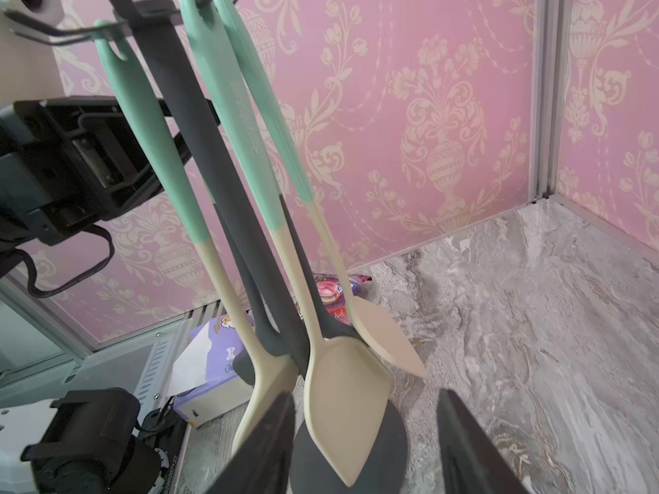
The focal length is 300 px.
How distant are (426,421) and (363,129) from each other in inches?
16.89

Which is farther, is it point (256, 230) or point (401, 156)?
point (401, 156)

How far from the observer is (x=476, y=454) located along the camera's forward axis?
0.064m

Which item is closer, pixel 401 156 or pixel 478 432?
pixel 478 432

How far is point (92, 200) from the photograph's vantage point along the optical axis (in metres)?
0.201

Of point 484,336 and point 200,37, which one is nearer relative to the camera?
point 200,37

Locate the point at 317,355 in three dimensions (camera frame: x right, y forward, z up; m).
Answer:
(-0.007, 0.238, -0.077)

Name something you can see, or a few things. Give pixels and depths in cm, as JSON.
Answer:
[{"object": "hanging cream heads", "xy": [347, 416], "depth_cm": 25.6}]

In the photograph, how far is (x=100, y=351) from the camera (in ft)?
2.275

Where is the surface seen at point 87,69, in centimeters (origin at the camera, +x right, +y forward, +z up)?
(-33.7, 46.1, 23.4)

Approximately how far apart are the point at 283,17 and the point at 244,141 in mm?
388

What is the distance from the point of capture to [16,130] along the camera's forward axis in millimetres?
173

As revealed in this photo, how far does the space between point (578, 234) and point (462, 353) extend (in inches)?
11.61

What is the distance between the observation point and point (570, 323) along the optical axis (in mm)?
372

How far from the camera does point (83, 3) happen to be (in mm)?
422

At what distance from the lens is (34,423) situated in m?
0.346

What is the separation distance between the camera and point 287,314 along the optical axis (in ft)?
0.765

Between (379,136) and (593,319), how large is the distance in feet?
1.357
